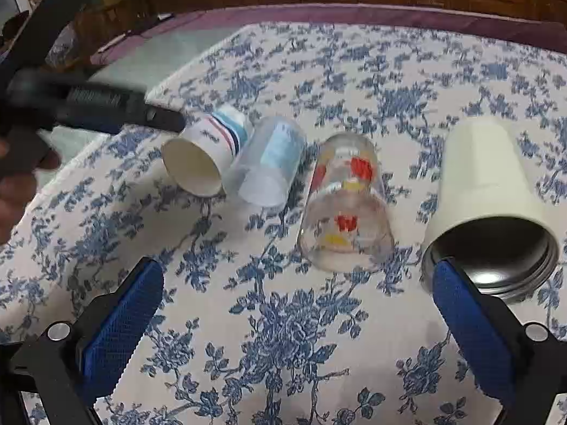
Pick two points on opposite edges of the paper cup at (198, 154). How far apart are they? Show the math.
True size ≈ 10.1 cm
Edges: (181, 187), (225, 105)
Size in pixels = √((225 - 181)² + (187 - 105)²) = 93 px
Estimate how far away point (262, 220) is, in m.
0.297
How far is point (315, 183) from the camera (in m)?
0.245
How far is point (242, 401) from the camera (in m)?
0.178
